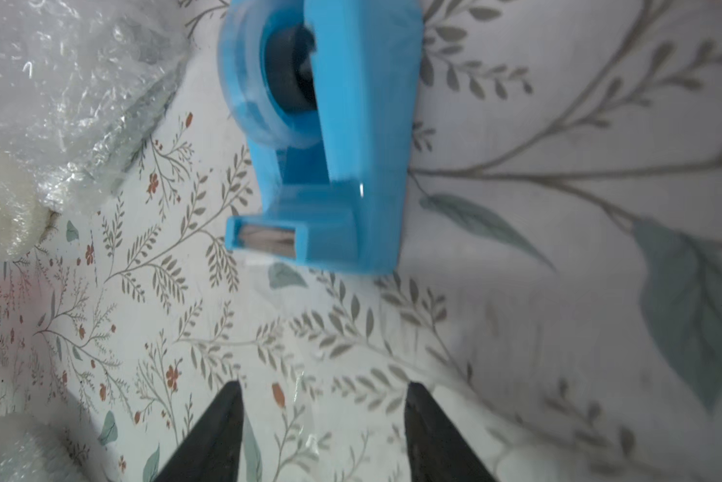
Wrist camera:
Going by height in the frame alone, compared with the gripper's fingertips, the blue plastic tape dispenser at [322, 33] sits higher.
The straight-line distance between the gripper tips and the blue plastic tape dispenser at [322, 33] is 9.7 centimetres.
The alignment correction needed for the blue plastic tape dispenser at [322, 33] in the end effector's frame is 0.1 centimetres to the left and 9.0 centimetres up.
